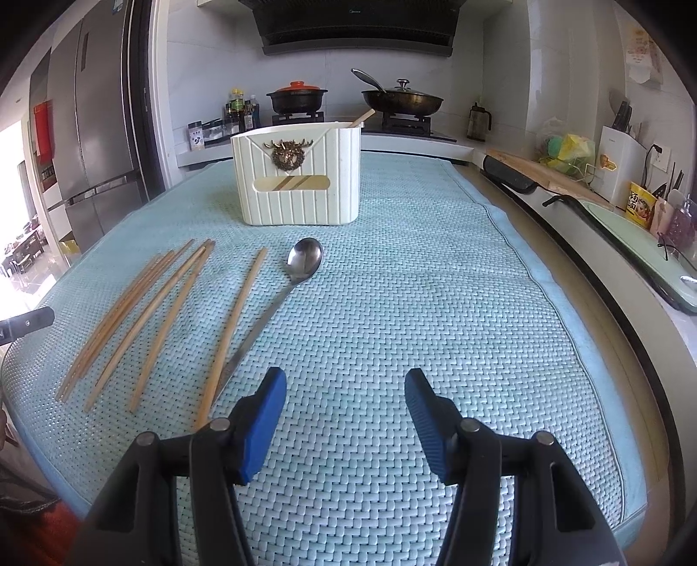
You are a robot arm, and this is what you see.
Distance of the spot at (483, 173) relative to the spot at (507, 267)?
[A] 334 mm
[B] 520 mm
-> [B]
Check whether the distance from the camera to the spot at (483, 173) is below 300 mm.
[A] No
[B] Yes
-> [A]
Can you tell how far the spot at (507, 267) is from the camera?
[A] 267 mm
[B] 1085 mm
[C] 680 mm
[D] 426 mm
-> [A]
Farther one, the spot at (308, 273) or the spot at (440, 92)?
[A] the spot at (308, 273)
[B] the spot at (440, 92)
-> [B]
